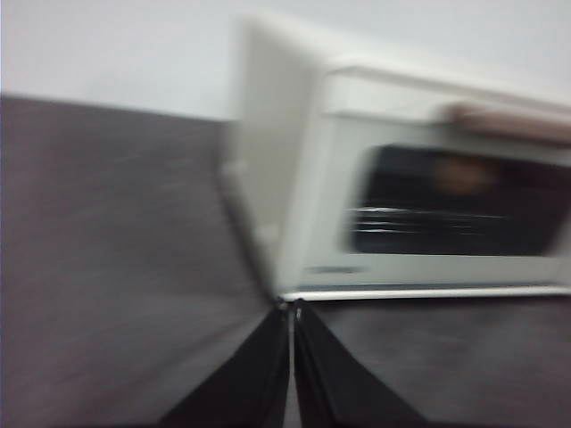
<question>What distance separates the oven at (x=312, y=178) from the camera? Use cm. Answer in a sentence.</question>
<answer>From the viewpoint of this photo, the oven at (x=312, y=178) is 25.8 centimeters away.</answer>
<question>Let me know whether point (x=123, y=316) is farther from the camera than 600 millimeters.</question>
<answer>Nope.</answer>
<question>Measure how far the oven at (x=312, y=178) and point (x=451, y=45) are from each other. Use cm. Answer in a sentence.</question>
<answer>The straight-line distance between the oven at (x=312, y=178) and point (x=451, y=45) is 63.4 centimeters.</answer>
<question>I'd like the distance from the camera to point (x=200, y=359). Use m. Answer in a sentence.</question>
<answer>In this image, the depth of point (x=200, y=359) is roughly 0.278 meters.</answer>
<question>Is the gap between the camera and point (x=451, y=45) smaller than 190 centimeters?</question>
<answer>Yep.</answer>
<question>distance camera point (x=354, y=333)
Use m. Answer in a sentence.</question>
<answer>From the viewpoint of this photo, point (x=354, y=333) is 0.333 meters away.</answer>
